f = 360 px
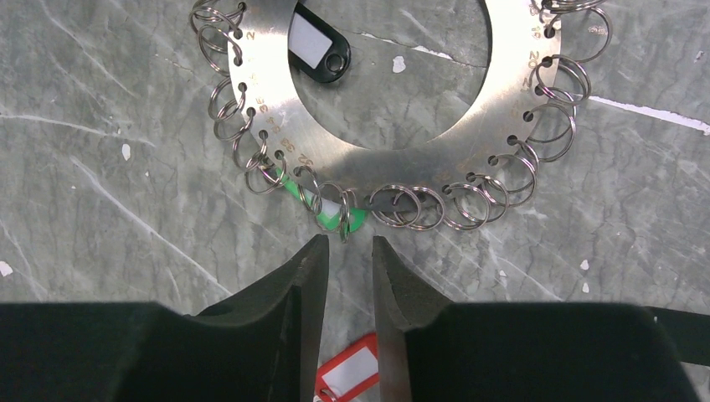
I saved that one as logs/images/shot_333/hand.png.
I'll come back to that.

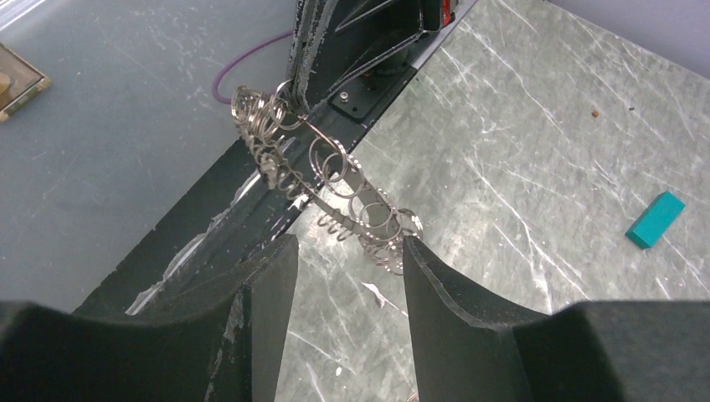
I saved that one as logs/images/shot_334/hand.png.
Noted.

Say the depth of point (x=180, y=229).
Its depth is about 0.401m.

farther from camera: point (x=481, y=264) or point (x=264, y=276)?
Point (x=481, y=264) is further away.

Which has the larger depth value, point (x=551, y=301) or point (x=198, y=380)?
Looks like point (x=551, y=301).

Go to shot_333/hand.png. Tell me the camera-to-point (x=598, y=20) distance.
0.147m, roughly.

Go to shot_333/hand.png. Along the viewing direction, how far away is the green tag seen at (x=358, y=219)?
Depth: 0.171m.

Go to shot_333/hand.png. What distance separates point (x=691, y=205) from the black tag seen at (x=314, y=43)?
Roughly 0.175m.

